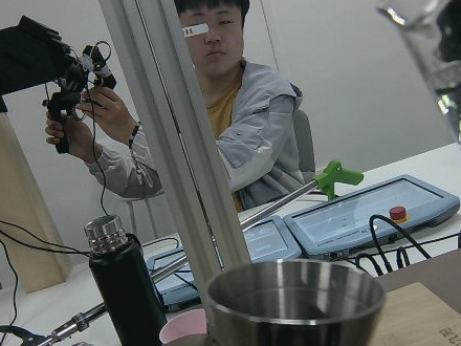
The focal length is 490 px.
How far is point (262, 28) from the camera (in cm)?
233.3
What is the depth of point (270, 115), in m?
1.225
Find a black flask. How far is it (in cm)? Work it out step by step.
Location: (116, 263)
Edge pixels: (101, 293), (149, 274)
Size in the image = √((149 - 101)² + (293 - 274)²) = 52 px
Physical size ≈ 6.7 cm
Depth = focal length × physical size / size in the image = 490 × 6.7 / 52 = 63.1 cm
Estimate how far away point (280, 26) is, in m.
2.349
